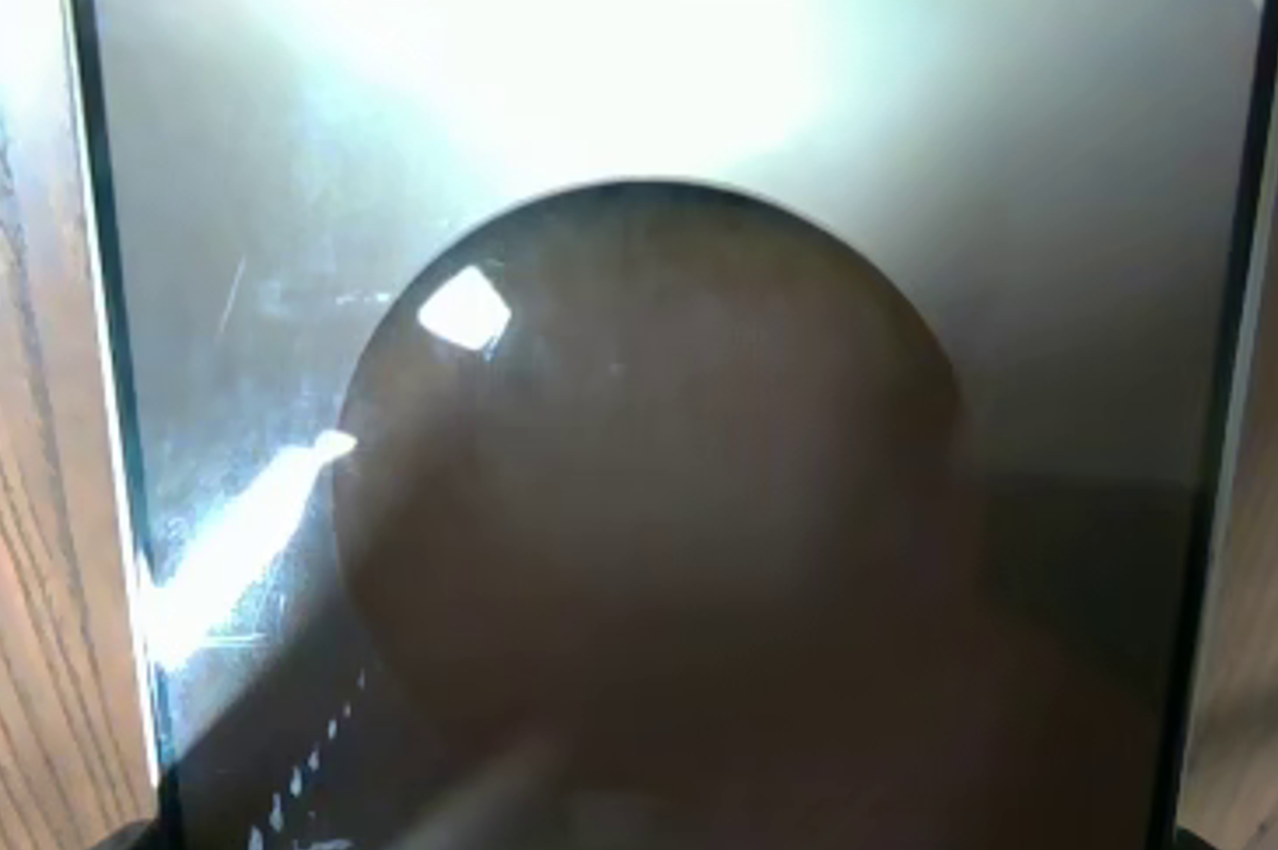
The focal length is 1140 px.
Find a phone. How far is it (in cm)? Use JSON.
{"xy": [684, 194], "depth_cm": 7.1}
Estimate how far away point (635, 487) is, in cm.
7.8
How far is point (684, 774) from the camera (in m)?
0.08
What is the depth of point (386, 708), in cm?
8.4
